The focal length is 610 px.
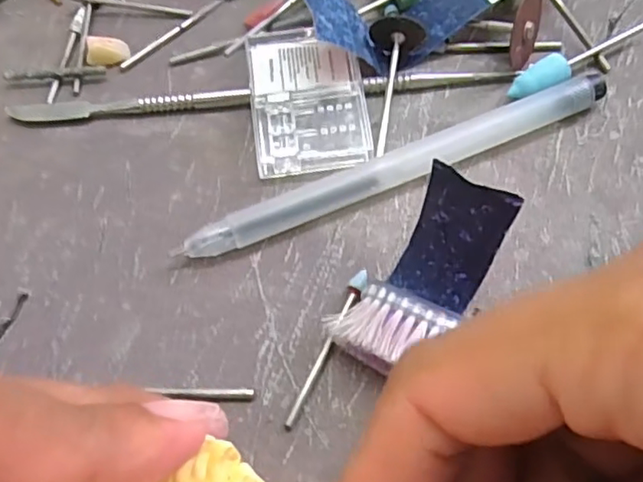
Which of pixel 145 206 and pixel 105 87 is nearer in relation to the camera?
pixel 145 206

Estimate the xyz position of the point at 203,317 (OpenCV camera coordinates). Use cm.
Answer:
(-3.0, 1.9, 15.3)

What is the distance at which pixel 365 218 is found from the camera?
16.5 cm

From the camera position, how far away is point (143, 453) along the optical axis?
0.263 feet

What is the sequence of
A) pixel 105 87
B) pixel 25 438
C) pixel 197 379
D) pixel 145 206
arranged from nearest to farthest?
pixel 25 438
pixel 197 379
pixel 145 206
pixel 105 87

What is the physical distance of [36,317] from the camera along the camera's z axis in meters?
0.154

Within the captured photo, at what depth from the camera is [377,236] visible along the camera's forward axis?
16.2cm

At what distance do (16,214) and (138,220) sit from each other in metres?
0.035

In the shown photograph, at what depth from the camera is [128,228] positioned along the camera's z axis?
166 mm

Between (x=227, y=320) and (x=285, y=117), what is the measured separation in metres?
0.060

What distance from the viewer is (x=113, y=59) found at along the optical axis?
0.194m

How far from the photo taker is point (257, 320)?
152 mm

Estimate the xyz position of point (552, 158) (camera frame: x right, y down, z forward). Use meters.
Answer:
(0.065, -0.023, 0.172)

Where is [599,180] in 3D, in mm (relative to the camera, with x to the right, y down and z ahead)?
(77, -17, 168)

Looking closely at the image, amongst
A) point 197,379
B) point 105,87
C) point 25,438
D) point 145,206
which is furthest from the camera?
point 105,87

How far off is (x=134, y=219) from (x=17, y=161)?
44 mm

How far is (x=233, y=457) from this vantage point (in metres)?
0.107

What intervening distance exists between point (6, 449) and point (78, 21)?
0.571ft

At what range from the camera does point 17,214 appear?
6.69 inches

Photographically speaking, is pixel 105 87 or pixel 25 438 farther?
pixel 105 87

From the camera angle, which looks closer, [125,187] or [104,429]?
[104,429]

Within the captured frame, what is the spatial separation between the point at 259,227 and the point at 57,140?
0.072 metres

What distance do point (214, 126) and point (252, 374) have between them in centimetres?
7.8
